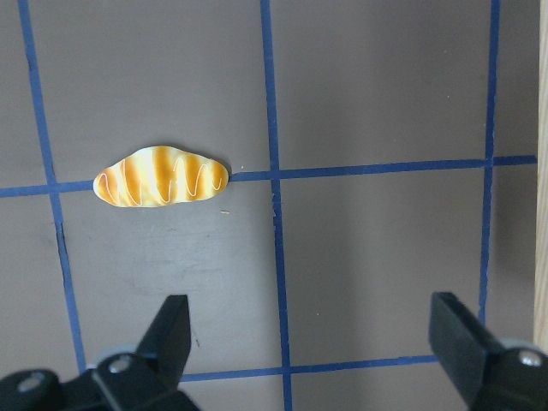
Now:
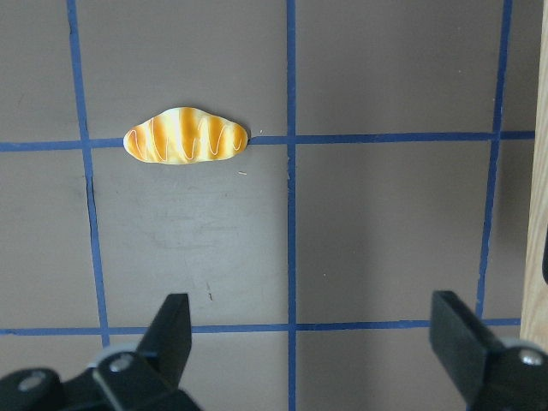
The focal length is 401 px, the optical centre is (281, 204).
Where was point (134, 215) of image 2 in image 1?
[110, 261]
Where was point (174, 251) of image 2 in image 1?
[155, 297]
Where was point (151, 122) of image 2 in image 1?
[122, 164]
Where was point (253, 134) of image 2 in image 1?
[234, 171]
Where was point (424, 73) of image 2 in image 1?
[412, 99]
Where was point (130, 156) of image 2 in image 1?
[101, 200]
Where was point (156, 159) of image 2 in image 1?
[129, 203]
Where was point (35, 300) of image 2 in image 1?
[6, 357]
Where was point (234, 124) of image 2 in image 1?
[212, 162]
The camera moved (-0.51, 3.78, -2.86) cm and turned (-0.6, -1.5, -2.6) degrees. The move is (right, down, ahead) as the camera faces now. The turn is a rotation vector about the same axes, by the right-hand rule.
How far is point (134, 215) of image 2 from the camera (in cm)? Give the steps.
Match in image 1: (110, 261)
Lens distortion: small
With the camera's turn undone = (110, 261) rotated by (0.6, 1.5, 2.6) degrees = (120, 249)
Parallax in y = 249 - 215 = 34 px
Pixels from centre = 249 - 204 = 45 px
Depth = (focal length * move down - pixels from centre * move ahead) / parallax = (401 * 3.78 - 45 * (-2.86)) / 34 = (1515.78 - (-128.7)) / 34 = 1644.48 / 34 = 48.4 cm
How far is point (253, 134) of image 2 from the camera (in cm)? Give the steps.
Match in image 1: (234, 171)
Lens distortion: small
With the camera's turn undone = (234, 171) rotated by (0.6, 1.5, 2.6) degrees = (246, 165)
Parallax in y = 165 - 134 = 31 px
Pixels from centre = 165 - 204 = -39 px
Depth = (focal length * move down - pixels from centre * move ahead) / parallax = (401 * 3.78 - (-39) * (-2.86)) / 31 = (1515.78 - 111.54) / 31 = 1404.24 / 31 = 45.3 cm
